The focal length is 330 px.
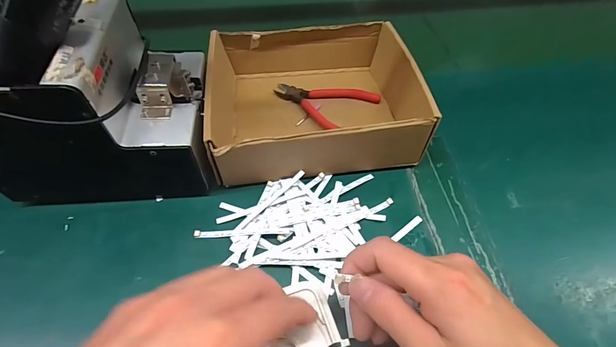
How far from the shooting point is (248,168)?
332 mm

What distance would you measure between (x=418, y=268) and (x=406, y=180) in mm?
174

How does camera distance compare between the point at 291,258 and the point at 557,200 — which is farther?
the point at 557,200

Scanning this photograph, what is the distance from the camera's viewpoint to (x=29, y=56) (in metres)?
0.22

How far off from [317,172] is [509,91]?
3.222 feet

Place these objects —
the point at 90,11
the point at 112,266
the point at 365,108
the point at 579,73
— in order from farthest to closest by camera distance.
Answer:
the point at 579,73 → the point at 365,108 → the point at 112,266 → the point at 90,11

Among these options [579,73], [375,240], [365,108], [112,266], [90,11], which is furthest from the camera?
[579,73]

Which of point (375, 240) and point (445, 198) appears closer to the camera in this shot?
point (375, 240)

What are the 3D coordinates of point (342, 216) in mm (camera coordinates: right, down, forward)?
(33, 42, 320)

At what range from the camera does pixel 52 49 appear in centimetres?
22.8

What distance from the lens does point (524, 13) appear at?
3.061ft

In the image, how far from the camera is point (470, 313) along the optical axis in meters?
0.17

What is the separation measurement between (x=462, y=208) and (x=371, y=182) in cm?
9.3

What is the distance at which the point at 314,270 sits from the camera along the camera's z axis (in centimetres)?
29.4

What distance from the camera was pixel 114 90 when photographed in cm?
26.3

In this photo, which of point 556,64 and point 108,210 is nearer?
point 108,210

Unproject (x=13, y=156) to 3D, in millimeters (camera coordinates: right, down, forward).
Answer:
(-259, -15, 293)

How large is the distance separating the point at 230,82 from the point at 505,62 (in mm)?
953

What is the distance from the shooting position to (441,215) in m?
0.33

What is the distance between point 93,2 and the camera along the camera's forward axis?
10.38 inches

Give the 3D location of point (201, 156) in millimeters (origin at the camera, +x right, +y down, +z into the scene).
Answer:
(-94, -15, 294)

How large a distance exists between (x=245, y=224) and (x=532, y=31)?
3.418ft

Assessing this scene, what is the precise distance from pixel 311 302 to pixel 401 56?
27.6 cm
